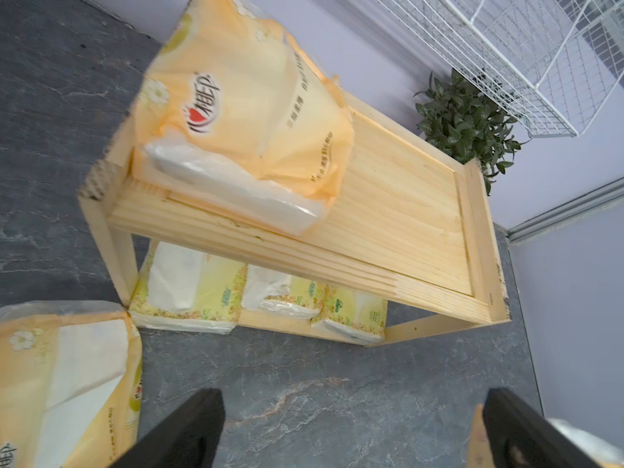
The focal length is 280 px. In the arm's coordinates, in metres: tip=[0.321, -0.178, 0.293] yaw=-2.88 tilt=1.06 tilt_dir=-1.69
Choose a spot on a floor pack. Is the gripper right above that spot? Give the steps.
Floor pack: pixel (34, 387)
Spot straight below the gripper: (207, 400)
Error right in the picture ≈ -0.134 m
Error up in the picture ≈ 0.010 m
Picture right, in the arm's axes = (cos(yaw), sin(yaw)) = (cos(-2.88), sin(-2.88)) = (-0.966, -0.259)
Picture up, in the arm's axes = (-sin(yaw), cos(yaw)) = (0.259, -0.966)
Move = error right × picture right + error up × picture up = -0.134 × (-0.966, -0.259) + 0.010 × (0.259, -0.966) = (0.132, 0.025) m
New position = tip + move = (0.321, -0.178) + (0.132, 0.025) = (0.453, -0.153) m
Length of the move = √(0.132² + 0.025²) = 0.134 m
Lined up (within 0.02 m)? 0.134 ≥ 0.02, so no
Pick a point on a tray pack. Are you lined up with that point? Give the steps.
Tray pack: pixel (240, 108)
Spot straight below the gripper: (207, 400)
Error right in the picture ≈ -0.052 m (as if seen from straight overhead; perspective puts the point's pixel right of the landing spot)
Error up in the picture ≈ 0.123 m
Picture right, in the arm's axes = (cos(yaw), sin(yaw)) = (cos(-2.88), sin(-2.88)) = (-0.966, -0.259)
Picture up, in the arm's axes = (-sin(yaw), cos(yaw)) = (0.259, -0.966)
Move = error right × picture right + error up × picture up = -0.052 × (-0.966, -0.259) + 0.123 × (0.259, -0.966) = (0.082, -0.105) m
New position = tip + move = (0.321, -0.178) + (0.082, -0.105) = (0.403, -0.283) m
Length of the move = √(0.082² + (-0.105)²) = 0.133 m
Lined up (within 0.02 m)? 0.133 ≥ 0.02, so no
